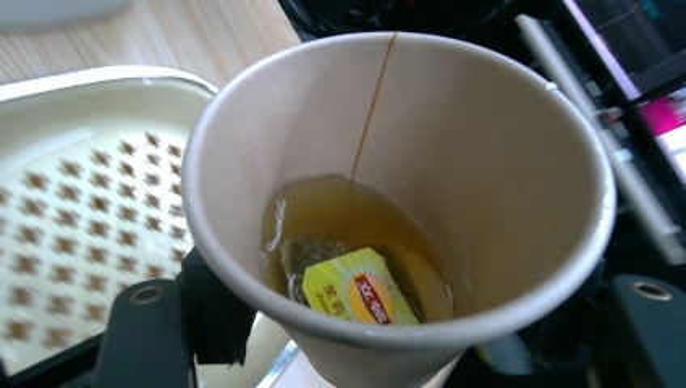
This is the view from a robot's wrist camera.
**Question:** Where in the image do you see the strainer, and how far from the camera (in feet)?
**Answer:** x=83, y=219, 0.5 ft

